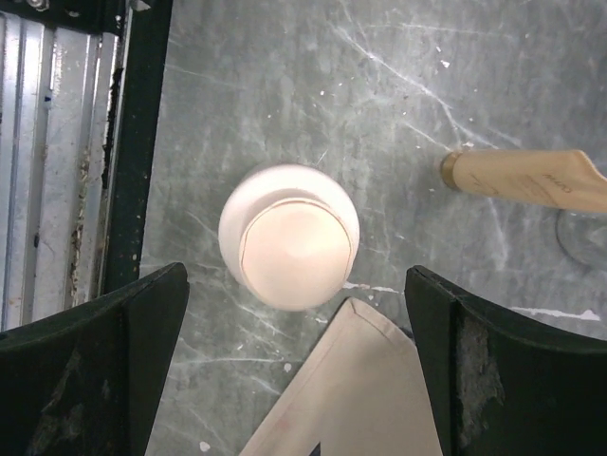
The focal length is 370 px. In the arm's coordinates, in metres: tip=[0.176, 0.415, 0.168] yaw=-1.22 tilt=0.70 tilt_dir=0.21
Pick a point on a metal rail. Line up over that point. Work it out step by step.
Metal rail: pixel (57, 161)
Where the gripper would land: (302, 267)
Gap right in the image ≈ -0.167 m
Gap up in the image ≈ 0.038 m
Image right, in the arm's axes = (cos(yaw), sin(yaw)) = (cos(-1.22), sin(-1.22)) = (0.344, -0.939)
Image up, in the arm's axes = (-sin(yaw), cos(yaw)) = (0.939, 0.344)
Move = gap right · image right + gap up · image up = -0.167 · (0.344, -0.939) + 0.038 · (0.939, 0.344) = (-0.022, 0.170) m
Target = tip + move = (0.176, 0.415) + (-0.022, 0.170) = (0.154, 0.585) m
Distance to move = √((-0.022)² + 0.170²) = 0.171 m
Already lined up (within 0.02 m)? 0.171 ≥ 0.02, so no
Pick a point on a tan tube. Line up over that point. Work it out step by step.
Tan tube: pixel (531, 179)
Where the gripper would land: (302, 267)
Gap right in the image ≈ 0.135 m
Gap up in the image ≈ 0.032 m
Image right, in the arm's axes = (cos(yaw), sin(yaw)) = (cos(-1.22), sin(-1.22)) = (0.344, -0.939)
Image up, in the arm's axes = (-sin(yaw), cos(yaw)) = (0.939, 0.344)
Move = gap right · image right + gap up · image up = 0.135 · (0.344, -0.939) + 0.032 · (0.939, 0.344) = (0.076, -0.116) m
Target = tip + move = (0.176, 0.415) + (0.076, -0.116) = (0.252, 0.299) m
Distance to move = √(0.076² + (-0.116)²) = 0.139 m
Already lined up (within 0.02 m)? 0.139 ≥ 0.02, so no
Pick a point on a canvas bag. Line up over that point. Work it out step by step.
Canvas bag: pixel (351, 389)
Where the gripper would land: (302, 267)
Gap right in the image ≈ 0.060 m
Gap up in the image ≈ -0.165 m
Image right, in the arm's axes = (cos(yaw), sin(yaw)) = (cos(-1.22), sin(-1.22)) = (0.344, -0.939)
Image up, in the arm's axes = (-sin(yaw), cos(yaw)) = (0.939, 0.344)
Move = gap right · image right + gap up · image up = 0.060 · (0.344, -0.939) + (-0.165) · (0.939, 0.344) = (-0.134, -0.113) m
Target = tip + move = (0.176, 0.415) + (-0.134, -0.113) = (0.042, 0.302) m
Distance to move = √((-0.134)² + (-0.113)²) = 0.175 m
Already lined up (within 0.02 m)? 0.175 ≥ 0.02, so no
